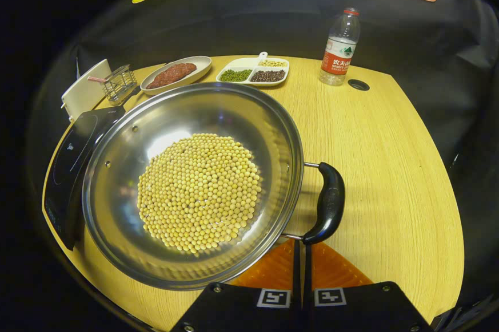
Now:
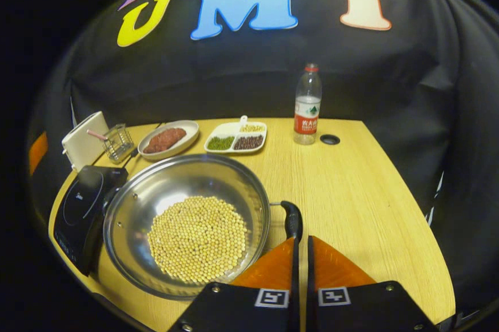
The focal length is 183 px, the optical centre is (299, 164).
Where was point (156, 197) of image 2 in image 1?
[156, 132]
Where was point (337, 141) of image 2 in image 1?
[366, 88]
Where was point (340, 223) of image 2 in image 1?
[369, 175]
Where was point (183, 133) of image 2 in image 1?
[193, 67]
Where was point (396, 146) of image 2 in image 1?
[425, 108]
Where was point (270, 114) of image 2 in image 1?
[293, 54]
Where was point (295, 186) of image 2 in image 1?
[320, 126]
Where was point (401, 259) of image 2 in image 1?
[428, 230]
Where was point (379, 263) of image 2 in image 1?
[407, 230]
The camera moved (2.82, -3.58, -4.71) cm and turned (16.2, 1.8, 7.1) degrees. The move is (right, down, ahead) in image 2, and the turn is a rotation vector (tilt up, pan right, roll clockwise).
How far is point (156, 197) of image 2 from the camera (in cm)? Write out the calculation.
Match in image 1: (156, 132)
Lens distortion: too large to triangulate
Estimated depth ≈ 25.1 cm
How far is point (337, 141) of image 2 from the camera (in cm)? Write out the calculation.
Match in image 1: (366, 88)
Lens distortion: too large to triangulate
Estimated depth ≈ 48.8 cm
